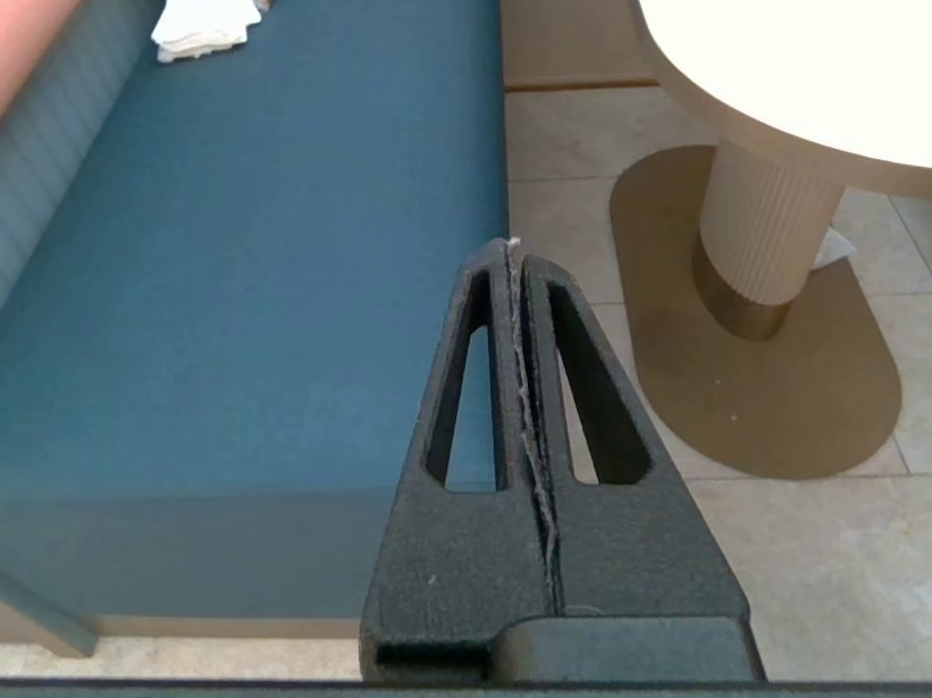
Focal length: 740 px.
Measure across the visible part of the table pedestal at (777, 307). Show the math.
Actual span ≈ 39.5 cm
Opposite edges: (633, 333), (862, 292)
Span in the image = √((862 - 633)² + (333 - 292)²) = 233 px
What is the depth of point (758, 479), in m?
1.045
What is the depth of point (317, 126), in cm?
88.8
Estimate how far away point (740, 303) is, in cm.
114.9
